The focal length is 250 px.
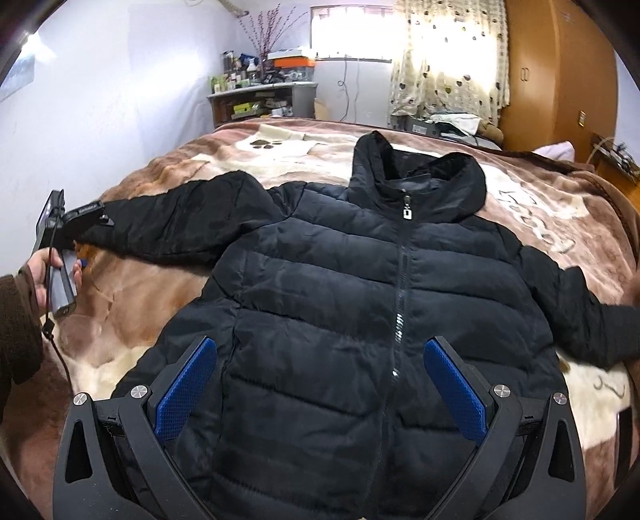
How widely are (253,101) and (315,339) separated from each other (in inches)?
76.80

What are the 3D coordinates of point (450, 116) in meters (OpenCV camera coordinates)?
(0.922, -1.065, 1.295)

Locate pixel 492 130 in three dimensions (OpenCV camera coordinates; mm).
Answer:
(1174, -932, 1154)

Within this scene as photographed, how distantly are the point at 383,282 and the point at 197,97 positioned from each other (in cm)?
190.6

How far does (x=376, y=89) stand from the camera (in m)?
1.475

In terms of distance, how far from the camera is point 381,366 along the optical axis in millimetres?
200

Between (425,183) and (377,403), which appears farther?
(425,183)

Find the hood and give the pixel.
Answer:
(420, 168)

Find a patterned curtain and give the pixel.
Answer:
(448, 60)

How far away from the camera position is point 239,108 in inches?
59.65

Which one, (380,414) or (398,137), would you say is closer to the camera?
(380,414)

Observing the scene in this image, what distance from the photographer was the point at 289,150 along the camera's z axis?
0.725 metres

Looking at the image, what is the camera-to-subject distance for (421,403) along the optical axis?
168mm

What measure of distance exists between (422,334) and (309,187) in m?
0.302

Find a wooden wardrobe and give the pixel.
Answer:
(560, 80)

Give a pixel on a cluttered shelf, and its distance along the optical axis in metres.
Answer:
(260, 96), 1.513 metres

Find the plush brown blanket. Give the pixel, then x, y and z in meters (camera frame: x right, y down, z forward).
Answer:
(168, 168), at (-0.400, -0.268, 0.532)

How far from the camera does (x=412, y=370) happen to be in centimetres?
19.5

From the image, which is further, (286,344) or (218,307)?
(218,307)

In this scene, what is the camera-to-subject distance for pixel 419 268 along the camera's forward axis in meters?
0.291

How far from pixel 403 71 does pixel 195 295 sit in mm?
1854

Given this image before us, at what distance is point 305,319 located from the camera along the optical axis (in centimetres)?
23.6
